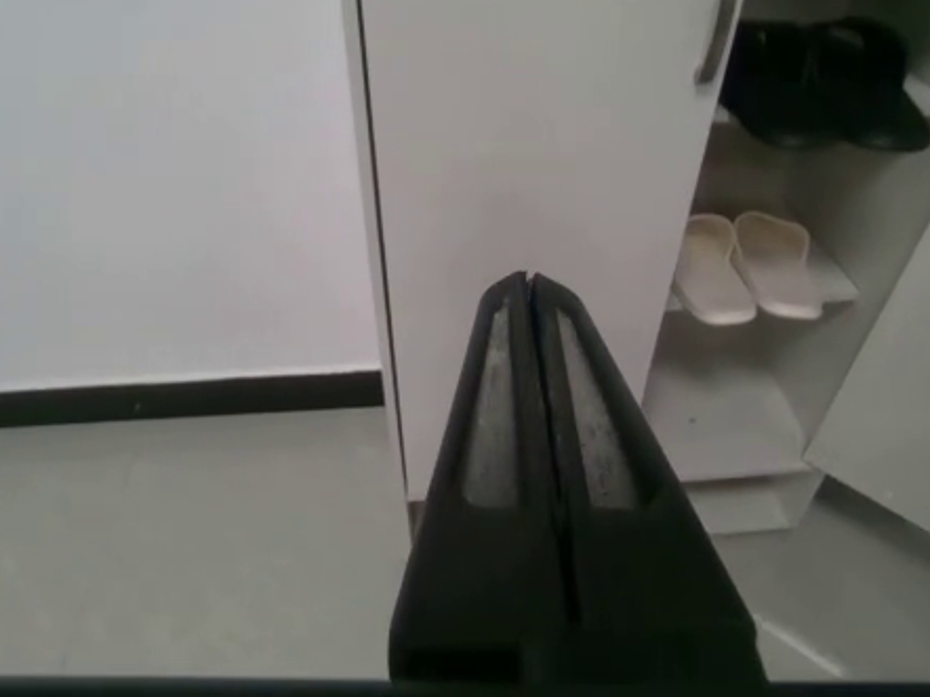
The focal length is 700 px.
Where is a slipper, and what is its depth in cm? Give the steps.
Pixel: (773, 236)
Endpoints: (737, 266), (806, 266)
Apparent span = 806 - 737 = 69 px
Actual span ≈ 7.3 cm
Depth = focal length · actual span / apparent span = 700 · 7.3 / 69 = 74.1 cm
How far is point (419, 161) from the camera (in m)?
0.478
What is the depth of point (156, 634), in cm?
80.2
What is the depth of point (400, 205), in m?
0.501
